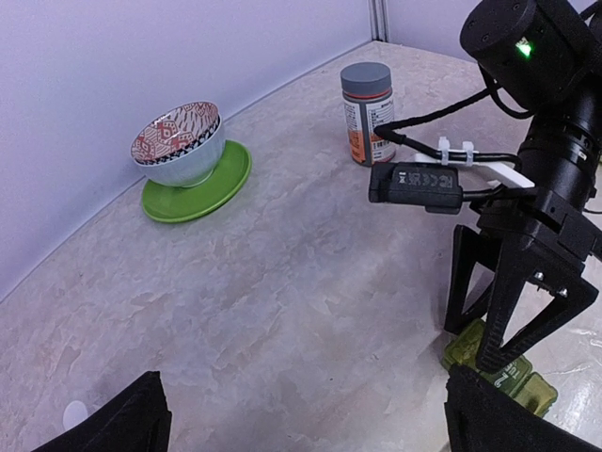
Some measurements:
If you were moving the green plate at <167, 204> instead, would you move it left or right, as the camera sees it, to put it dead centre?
Right.

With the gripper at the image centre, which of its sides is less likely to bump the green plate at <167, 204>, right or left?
Right.

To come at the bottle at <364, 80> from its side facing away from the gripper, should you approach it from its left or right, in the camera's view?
Right.

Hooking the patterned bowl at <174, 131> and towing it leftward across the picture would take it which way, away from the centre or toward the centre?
Away from the centre.

